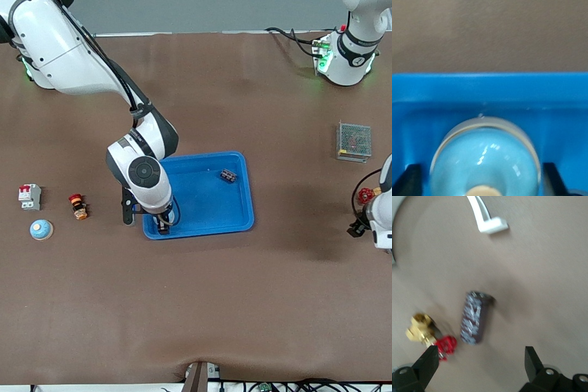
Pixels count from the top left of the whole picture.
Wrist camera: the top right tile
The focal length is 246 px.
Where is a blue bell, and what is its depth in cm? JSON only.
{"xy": [484, 178], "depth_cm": 11.7}
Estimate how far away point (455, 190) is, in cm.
12.0
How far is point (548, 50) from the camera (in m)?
0.150
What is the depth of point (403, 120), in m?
0.146
